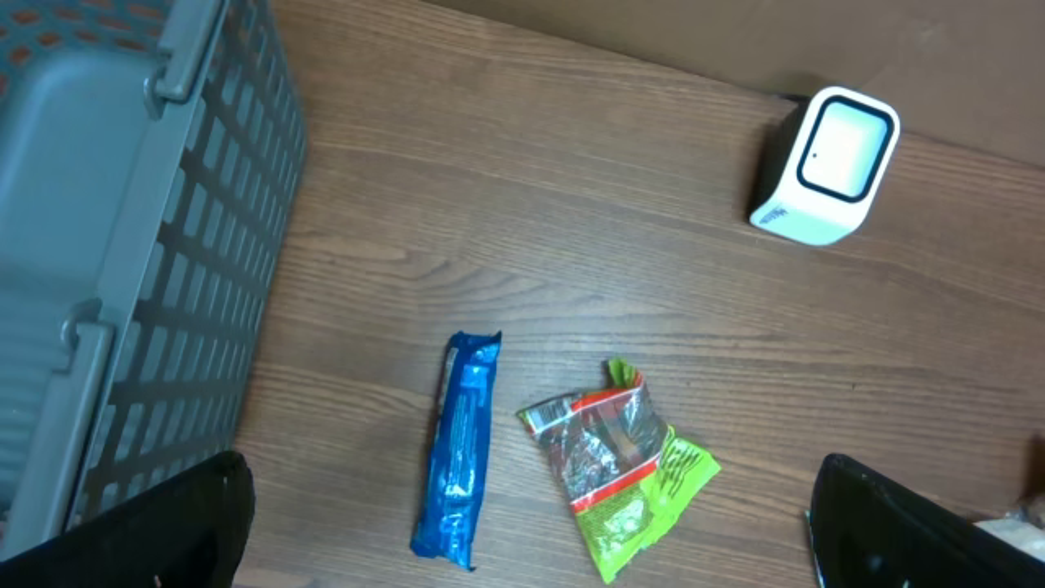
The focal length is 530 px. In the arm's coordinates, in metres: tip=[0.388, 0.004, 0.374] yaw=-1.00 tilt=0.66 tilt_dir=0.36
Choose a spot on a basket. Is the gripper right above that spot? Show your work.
Basket: pixel (154, 128)
Spot straight below the gripper: (454, 413)
Gap right in the image ≈ -0.131 m
Gap up in the image ≈ 0.118 m
Image right, in the arm's axes = (cos(yaw), sin(yaw)) = (cos(-1.00), sin(-1.00)) = (0.540, -0.841)
Image up, in the arm's axes = (-sin(yaw), cos(yaw)) = (0.841, 0.540)
Move = gap right · image right + gap up · image up = -0.131 · (0.540, -0.841) + 0.118 · (0.841, 0.540) = (0.028, 0.174) m
Target = tip + move = (0.388, 0.004) + (0.028, 0.174) = (0.416, 0.178) m
Length of the move = √(0.028² + 0.174²) = 0.176 m
Lined up (within 0.02 m)? 0.176 ≥ 0.02, so no
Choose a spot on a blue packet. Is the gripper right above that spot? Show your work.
Blue packet: pixel (444, 536)
Spot straight below the gripper: (454, 413)
Gap right in the image ≈ -0.005 m
Gap up in the image ≈ -0.094 m
Image right, in the arm's axes = (cos(yaw), sin(yaw)) = (cos(-1.00), sin(-1.00)) = (0.540, -0.841)
Image up, in the arm's axes = (-sin(yaw), cos(yaw)) = (0.841, 0.540)
Move = gap right · image right + gap up · image up = -0.005 · (0.540, -0.841) + (-0.094) · (0.841, 0.540) = (-0.082, -0.047) m
Target = tip + move = (0.388, 0.004) + (-0.082, -0.047) = (0.306, -0.043) m
Length of the move = √((-0.082)² + (-0.047)²) = 0.095 m
Lined up (within 0.02 m)? 0.095 ≥ 0.02, so no
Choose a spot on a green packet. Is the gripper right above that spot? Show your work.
Green packet: pixel (632, 472)
Spot straight below the gripper: (454, 413)
Gap right in the image ≈ 0.146 m
Gap up in the image ≈ -0.048 m
Image right, in the arm's axes = (cos(yaw), sin(yaw)) = (cos(-1.00), sin(-1.00)) = (0.540, -0.841)
Image up, in the arm's axes = (-sin(yaw), cos(yaw)) = (0.841, 0.540)
Move = gap right · image right + gap up · image up = 0.146 · (0.540, -0.841) + (-0.048) · (0.841, 0.540) = (0.038, -0.149) m
Target = tip + move = (0.388, 0.004) + (0.038, -0.149) = (0.426, -0.145) m
Length of the move = √(0.038² + (-0.149)²) = 0.154 m
Lined up (within 0.02 m)? 0.154 ≥ 0.02, so no
